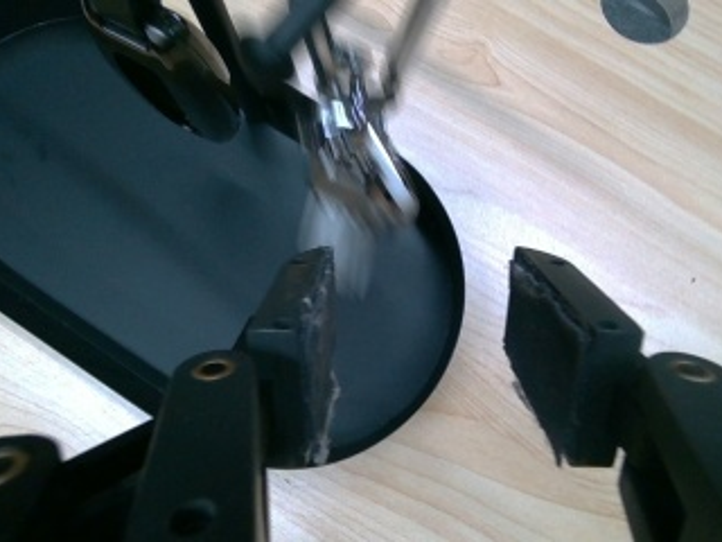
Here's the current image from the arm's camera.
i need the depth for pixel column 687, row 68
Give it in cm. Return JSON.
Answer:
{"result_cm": 26.2}
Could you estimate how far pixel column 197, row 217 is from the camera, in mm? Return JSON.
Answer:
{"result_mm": 252}
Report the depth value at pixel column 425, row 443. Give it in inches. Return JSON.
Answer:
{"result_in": 9.1}
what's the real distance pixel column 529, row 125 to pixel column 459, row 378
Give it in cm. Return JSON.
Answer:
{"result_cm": 13.9}
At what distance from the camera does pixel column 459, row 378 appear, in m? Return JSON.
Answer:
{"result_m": 0.235}
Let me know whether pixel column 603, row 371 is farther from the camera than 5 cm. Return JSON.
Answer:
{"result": true}
